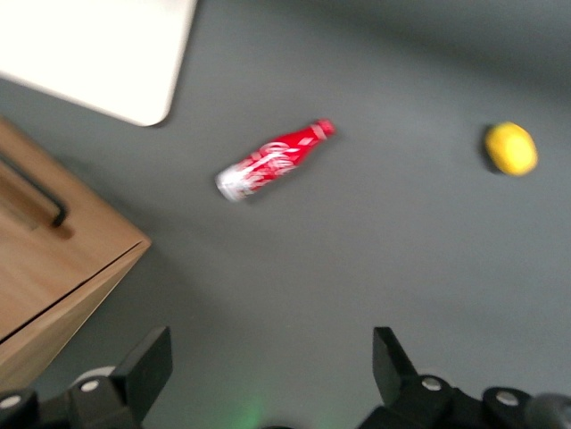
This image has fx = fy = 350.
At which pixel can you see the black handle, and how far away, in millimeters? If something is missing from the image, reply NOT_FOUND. (43, 191), 448 mm
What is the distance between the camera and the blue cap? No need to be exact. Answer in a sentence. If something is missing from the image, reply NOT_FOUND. NOT_FOUND
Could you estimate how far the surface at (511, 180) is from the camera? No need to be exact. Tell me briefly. 548 mm, roughly.
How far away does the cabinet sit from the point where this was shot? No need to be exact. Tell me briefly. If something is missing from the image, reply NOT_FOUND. 406 mm, roughly.
